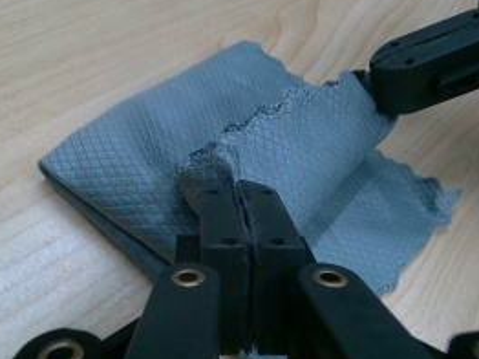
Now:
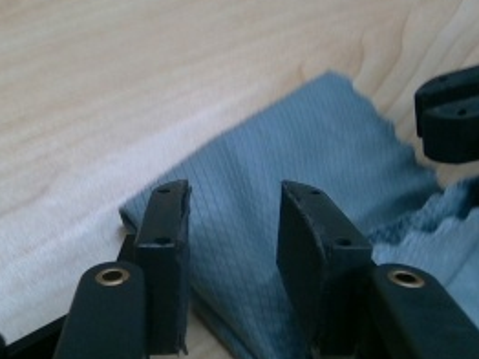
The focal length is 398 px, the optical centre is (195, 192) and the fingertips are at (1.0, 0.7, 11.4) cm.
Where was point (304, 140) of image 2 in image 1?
[215, 92]
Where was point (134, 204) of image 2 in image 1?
[54, 158]
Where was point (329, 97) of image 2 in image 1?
[241, 59]
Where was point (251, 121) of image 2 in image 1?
[166, 82]
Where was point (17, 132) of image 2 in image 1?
out of view
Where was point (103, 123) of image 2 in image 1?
[27, 100]
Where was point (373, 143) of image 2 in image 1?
[284, 94]
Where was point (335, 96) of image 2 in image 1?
[247, 57]
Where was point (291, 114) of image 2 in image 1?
[203, 73]
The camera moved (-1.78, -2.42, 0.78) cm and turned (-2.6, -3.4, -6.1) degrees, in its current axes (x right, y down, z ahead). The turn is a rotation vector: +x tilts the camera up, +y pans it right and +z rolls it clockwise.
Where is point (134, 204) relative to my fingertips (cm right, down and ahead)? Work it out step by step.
Match in image 1: (54, 158)
Lens distortion: small
Without the rotation = (54, 158) rotated by (2.6, 3.4, 6.1) degrees = (85, 127)
Disparity in y = 127 - 204 = -77 px
Pixels from centre = 127 - 192 = -65 px
Depth = (focal length × move down - pixels from centre × move ahead) / disparity = (398 × (-2.42) - (-65) × 0.78) / (-77) = (-963.16 - (-50.7)) / (-77) = -912.46 / (-77) = 11.9 cm
Right of the camera = (x - centre x) × depth / focal length = (134 - 195) × 11.9 / 398 = -1.8 cm
Down from the camera = (y - centre y) × depth / focal length = (204 - 192) × 11.9 / 398 = 0.4 cm
Offset = (right, down, depth) - fingertips = (-1.8, 0.4, 11.9) - (1.0, 0.7, 11.4) = (-2.8, -0.3, 0.5) cm
Between the fingers? maybe
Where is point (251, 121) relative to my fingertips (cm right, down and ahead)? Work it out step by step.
Match in image 1: (166, 82)
Lens distortion: small
Without the rotation = (166, 82) rotated by (2.6, 3.4, 6.1) degrees = (202, 61)
Disparity in y = 61 - 121 = -60 px
Pixels from centre = 61 - 192 = -131 px
Depth = (focal length × move down - pixels from centre × move ahead) / disparity = (398 × (-2.42) - (-131) × 0.78) / (-60) = (-963.16 - (-102.18)) / (-60) = -860.98 / (-60) = 14.3 cm
Right of the camera = (x - centre x) × depth / focal length = (251 - 195) × 14.3 / 398 = 2.0 cm
Down from the camera = (y - centre y) × depth / focal length = (121 - 192) × 14.3 / 398 = -2.6 cm
Offset = (right, down, depth) - fingertips = (2.0, -2.6, 14.3) - (1.0, 0.7, 11.4) = (1.0, -3.3, 2.9) cm
Between the fingers? no
